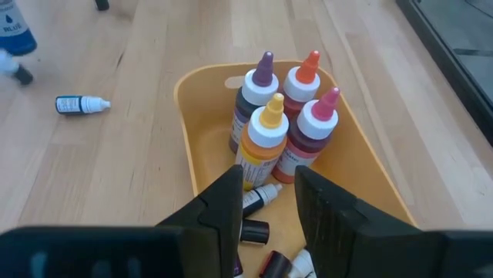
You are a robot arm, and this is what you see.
<question>Robot hand: nearer to the white cap at <300, 91> or to the orange tray at <348, 164>?
A. the white cap
B. the orange tray</question>
<answer>A. the white cap</answer>
